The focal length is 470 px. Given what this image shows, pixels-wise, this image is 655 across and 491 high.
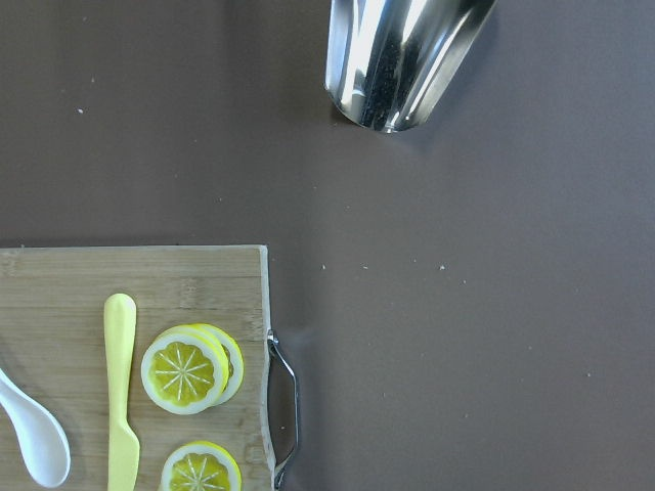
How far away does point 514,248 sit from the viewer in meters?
0.316

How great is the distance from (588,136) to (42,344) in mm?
401

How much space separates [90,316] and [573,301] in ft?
1.091

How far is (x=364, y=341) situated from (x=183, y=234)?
15.0cm

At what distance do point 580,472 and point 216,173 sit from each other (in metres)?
0.328

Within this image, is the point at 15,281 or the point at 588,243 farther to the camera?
the point at 15,281

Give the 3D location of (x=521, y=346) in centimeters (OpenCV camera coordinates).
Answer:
(13.1, 7.0, 32.2)

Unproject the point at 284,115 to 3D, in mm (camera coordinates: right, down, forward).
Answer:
(-31, -88, 323)

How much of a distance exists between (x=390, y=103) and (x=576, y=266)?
163mm

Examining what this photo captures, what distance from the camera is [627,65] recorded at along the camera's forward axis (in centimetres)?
29.6

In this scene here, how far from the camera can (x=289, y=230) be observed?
0.330 m

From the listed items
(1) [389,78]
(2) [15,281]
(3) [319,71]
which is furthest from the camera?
(2) [15,281]

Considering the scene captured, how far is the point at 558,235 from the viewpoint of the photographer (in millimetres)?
312

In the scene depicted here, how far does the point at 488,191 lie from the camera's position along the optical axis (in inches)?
12.34

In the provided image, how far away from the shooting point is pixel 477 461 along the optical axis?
0.333m

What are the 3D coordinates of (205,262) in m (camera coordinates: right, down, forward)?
(-0.084, 0.013, 0.322)

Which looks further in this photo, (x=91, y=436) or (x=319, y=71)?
(x=91, y=436)

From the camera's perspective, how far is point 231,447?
33.3cm

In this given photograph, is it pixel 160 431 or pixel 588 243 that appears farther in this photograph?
pixel 160 431

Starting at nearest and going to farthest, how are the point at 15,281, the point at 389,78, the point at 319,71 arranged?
the point at 389,78 < the point at 319,71 < the point at 15,281

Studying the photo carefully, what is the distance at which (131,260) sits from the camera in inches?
12.90

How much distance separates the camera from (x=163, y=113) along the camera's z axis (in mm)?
331

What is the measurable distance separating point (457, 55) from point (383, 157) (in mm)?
77
